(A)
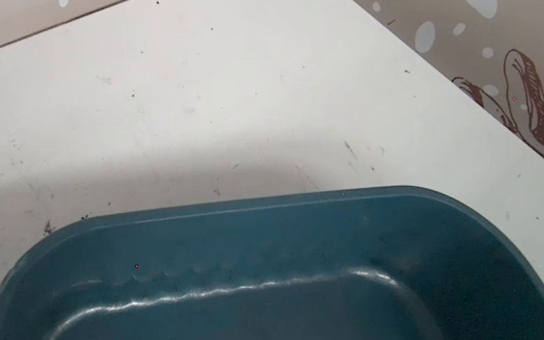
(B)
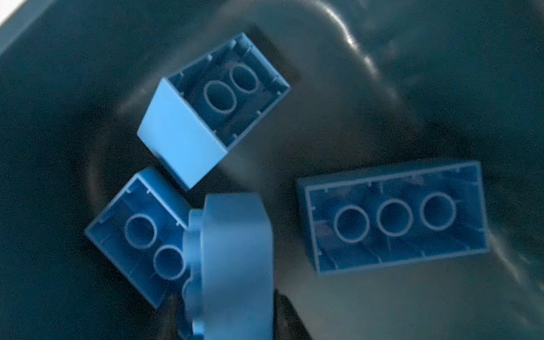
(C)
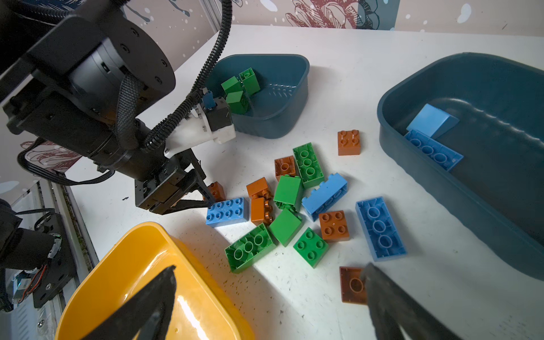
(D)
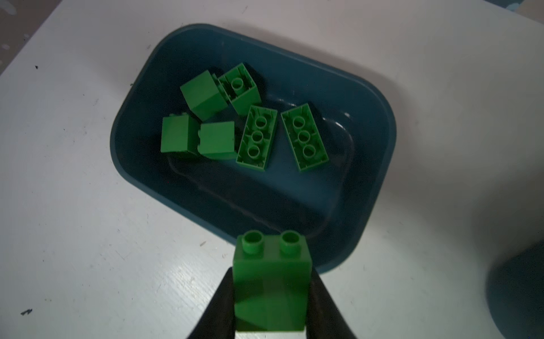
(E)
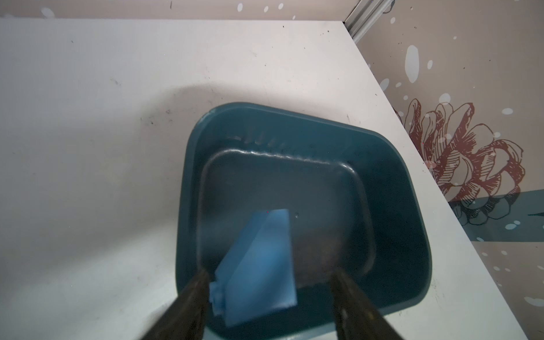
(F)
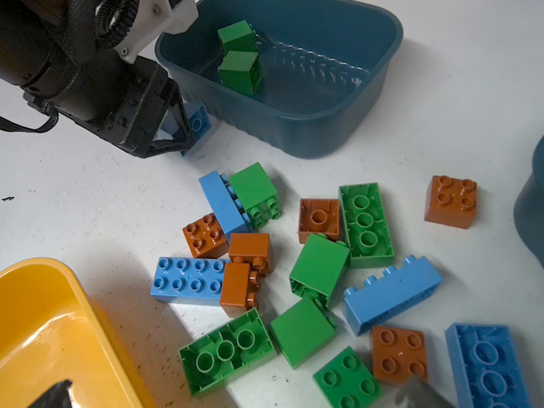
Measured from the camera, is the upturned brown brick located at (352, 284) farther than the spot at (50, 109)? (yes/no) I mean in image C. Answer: Yes
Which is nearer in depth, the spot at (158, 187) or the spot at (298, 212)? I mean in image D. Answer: The spot at (158, 187)
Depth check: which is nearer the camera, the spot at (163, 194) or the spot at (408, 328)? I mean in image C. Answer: The spot at (408, 328)
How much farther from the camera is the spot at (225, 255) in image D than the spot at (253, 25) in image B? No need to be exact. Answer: 9 cm
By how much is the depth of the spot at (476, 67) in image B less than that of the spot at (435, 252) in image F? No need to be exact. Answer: 18 cm
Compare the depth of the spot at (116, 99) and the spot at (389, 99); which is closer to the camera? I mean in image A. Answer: The spot at (116, 99)
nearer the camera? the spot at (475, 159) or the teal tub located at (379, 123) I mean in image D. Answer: The teal tub located at (379, 123)
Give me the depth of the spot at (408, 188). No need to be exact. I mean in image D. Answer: Roughly 20 cm
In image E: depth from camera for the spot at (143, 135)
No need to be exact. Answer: Roughly 19 cm
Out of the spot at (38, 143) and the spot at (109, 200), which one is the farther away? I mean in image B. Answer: The spot at (109, 200)
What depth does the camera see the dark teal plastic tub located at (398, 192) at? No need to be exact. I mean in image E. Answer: Roughly 24 cm
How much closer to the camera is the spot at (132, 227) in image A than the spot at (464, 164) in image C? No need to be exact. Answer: 6 cm
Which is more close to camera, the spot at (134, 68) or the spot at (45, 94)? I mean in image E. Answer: The spot at (45, 94)
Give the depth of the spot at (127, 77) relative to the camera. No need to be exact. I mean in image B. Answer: Roughly 12 cm
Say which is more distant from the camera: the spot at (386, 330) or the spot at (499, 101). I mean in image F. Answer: The spot at (499, 101)
